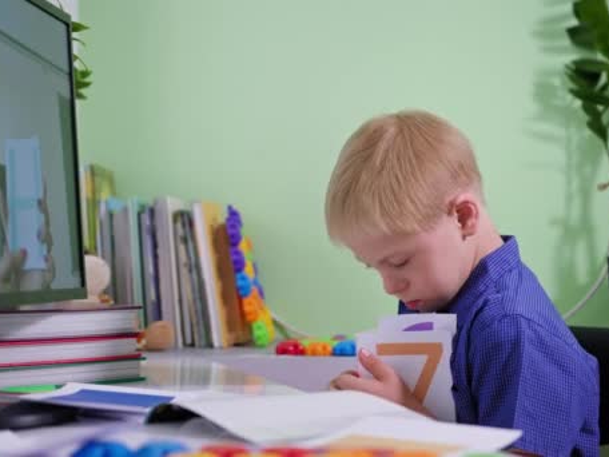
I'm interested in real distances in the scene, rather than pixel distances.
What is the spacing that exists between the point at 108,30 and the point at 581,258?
4.20 feet

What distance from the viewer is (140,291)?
1.97 meters

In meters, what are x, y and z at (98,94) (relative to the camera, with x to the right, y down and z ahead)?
(-0.52, -0.34, 2.21)

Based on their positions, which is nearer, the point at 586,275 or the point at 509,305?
the point at 509,305

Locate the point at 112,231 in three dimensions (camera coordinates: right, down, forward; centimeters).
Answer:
(-43, 1, 198)

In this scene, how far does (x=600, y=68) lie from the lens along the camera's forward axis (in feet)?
6.53

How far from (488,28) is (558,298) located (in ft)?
2.17

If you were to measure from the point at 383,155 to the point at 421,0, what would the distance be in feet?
3.68

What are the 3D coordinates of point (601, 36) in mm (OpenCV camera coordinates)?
(656, -423, 1946)

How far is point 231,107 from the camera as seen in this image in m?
2.19

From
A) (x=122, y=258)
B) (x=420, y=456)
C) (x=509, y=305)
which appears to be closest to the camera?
(x=420, y=456)

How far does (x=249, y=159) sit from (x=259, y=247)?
22 centimetres

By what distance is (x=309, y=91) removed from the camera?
2.16m

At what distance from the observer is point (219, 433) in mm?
576

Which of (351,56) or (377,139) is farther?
(351,56)

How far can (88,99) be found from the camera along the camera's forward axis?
2223mm

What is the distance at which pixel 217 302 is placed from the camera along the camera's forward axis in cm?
198

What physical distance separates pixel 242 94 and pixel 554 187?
79cm

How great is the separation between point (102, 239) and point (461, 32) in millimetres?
978

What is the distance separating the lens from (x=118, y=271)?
1970mm

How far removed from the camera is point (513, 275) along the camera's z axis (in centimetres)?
110

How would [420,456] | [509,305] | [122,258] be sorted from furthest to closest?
1. [122,258]
2. [509,305]
3. [420,456]

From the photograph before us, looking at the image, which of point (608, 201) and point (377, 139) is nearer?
point (377, 139)
